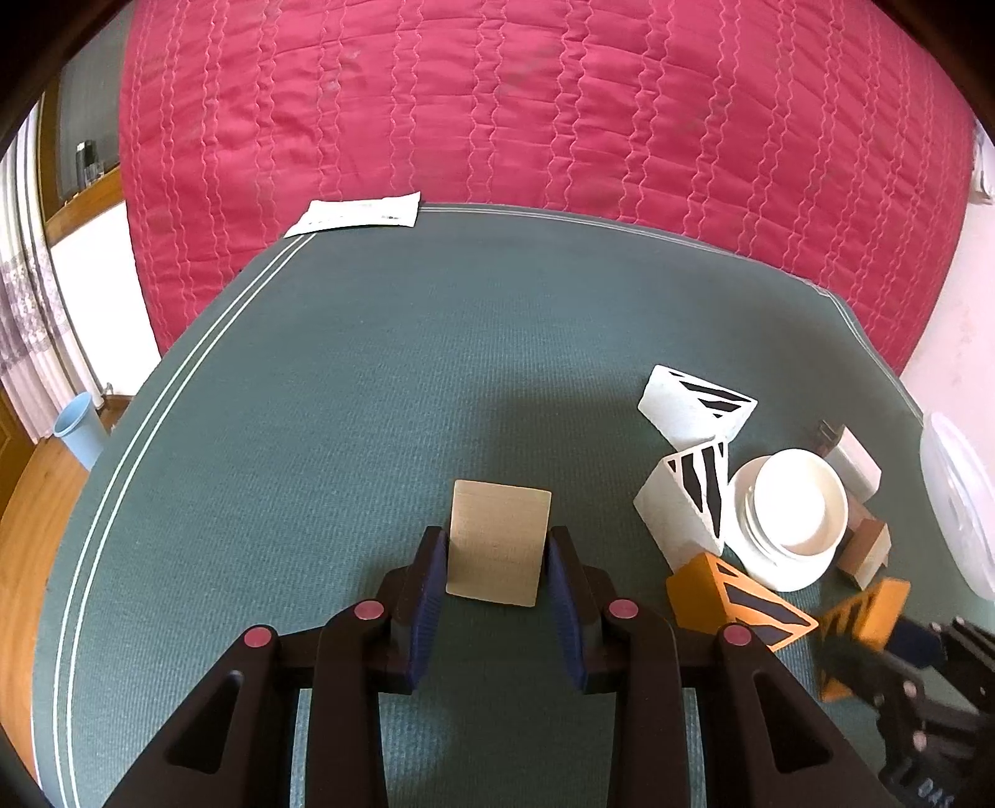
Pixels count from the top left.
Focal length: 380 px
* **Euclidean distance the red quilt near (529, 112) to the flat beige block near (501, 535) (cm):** 48
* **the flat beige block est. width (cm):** 3
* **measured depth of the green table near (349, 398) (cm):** 18
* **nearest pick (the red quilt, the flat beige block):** flat beige block
